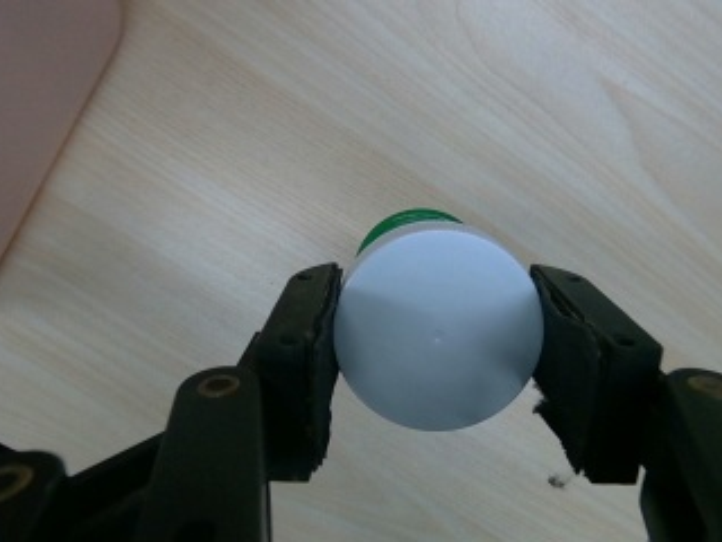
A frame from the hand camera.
Guess how far the white round-topped bottle at <438, 328> is from the lens. Measure in cm. No need to be exact.
9

How much distance separates the camera from pixel <224, 120>? Measure in cm. No need to be exact.
19

Compare the depth of pixel <619, 301> and pixel <474, 276>; which is closer to the camera?
pixel <474, 276>

If you measured from the camera, would pixel <104, 220> or pixel <271, 355> be closer?
pixel <271, 355>

